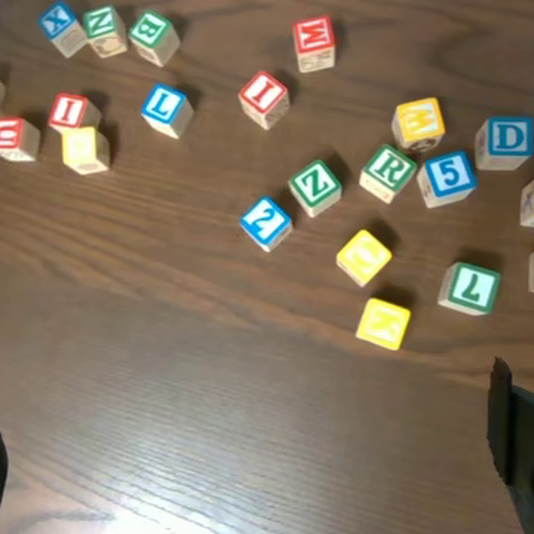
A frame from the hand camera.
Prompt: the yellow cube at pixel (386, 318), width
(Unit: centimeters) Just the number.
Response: 3.2

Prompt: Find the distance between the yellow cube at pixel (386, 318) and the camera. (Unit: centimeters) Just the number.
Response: 34.8

